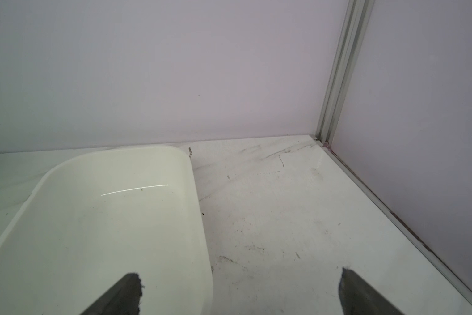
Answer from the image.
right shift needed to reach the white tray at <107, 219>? nope
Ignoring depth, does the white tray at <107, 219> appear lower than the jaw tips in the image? nope
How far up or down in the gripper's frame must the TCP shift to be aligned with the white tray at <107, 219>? down by 0.10 meters
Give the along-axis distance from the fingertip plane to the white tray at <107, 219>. 0.15 meters
